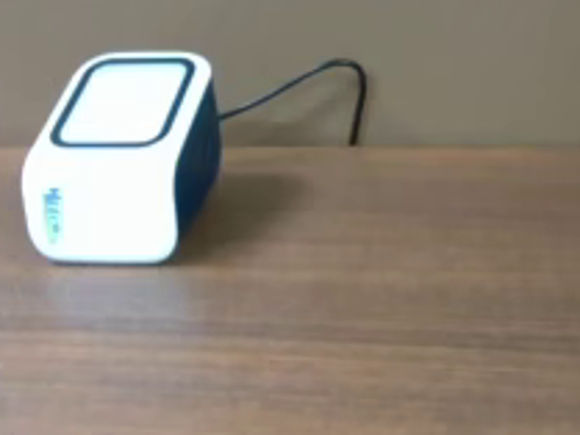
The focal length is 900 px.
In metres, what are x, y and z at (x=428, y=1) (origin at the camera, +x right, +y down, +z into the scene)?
(0.092, -0.143, 0.583)

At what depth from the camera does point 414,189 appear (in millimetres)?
568

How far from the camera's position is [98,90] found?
1.851ft

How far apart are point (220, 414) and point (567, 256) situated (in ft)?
0.667

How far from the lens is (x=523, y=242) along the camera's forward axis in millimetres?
493

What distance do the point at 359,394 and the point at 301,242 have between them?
14.2 cm

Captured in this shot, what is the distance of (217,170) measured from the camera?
0.585 metres

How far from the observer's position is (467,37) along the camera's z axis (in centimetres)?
58.7

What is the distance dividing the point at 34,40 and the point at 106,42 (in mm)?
54

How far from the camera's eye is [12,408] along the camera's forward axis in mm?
428

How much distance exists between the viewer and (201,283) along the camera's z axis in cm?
50.0

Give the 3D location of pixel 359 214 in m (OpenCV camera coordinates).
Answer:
(0.044, -0.002, 0.548)

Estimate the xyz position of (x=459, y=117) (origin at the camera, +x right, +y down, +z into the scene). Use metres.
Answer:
(0.119, -0.070, 0.616)

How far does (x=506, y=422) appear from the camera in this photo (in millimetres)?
370

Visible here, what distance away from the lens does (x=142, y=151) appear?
1.693 feet

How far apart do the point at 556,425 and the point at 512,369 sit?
0.042m

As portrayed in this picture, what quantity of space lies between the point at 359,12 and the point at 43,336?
0.285 meters

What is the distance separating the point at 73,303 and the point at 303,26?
0.794 feet
